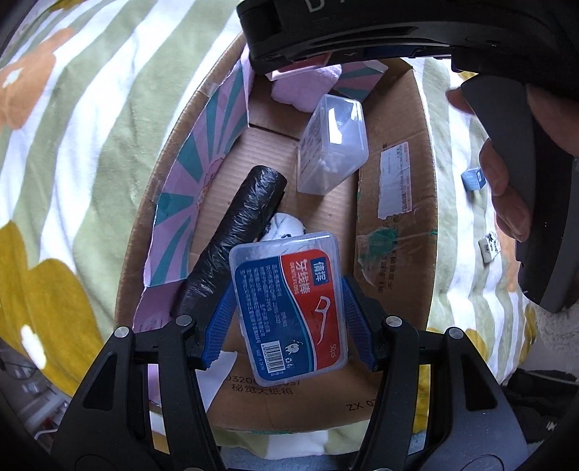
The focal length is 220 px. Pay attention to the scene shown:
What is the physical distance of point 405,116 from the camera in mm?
170

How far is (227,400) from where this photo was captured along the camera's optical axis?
0.09 metres

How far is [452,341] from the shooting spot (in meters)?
0.06

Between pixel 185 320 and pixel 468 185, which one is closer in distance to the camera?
pixel 185 320

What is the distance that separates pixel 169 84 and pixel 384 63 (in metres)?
0.23

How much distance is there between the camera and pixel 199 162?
13.3cm

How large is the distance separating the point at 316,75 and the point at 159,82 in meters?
0.17

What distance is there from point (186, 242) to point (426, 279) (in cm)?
16.9

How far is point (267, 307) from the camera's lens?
9.9 cm

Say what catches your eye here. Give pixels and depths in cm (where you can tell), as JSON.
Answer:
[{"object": "white printed cloth", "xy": [285, 226], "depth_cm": 17.0}, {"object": "striped flowered blanket", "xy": [90, 144]}, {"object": "pink towel", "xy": [304, 86], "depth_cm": 18.5}, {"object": "open cardboard box", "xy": [394, 268], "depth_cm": 15.0}, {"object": "black bag roll", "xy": [235, 236], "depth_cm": 16.5}, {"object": "clear cotton swab case", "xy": [333, 141]}]

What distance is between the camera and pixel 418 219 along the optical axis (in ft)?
0.46

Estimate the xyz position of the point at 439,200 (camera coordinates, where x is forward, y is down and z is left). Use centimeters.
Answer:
(27.2, -3.2, -21.8)

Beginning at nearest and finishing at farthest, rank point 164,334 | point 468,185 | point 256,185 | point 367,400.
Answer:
point 164,334
point 367,400
point 256,185
point 468,185

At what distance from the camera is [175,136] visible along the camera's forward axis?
93mm

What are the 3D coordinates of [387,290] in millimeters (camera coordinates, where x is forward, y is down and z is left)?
(150, 51, -73)

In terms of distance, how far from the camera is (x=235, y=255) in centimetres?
10.1

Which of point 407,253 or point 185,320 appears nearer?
point 185,320

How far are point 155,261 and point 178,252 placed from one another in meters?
0.04
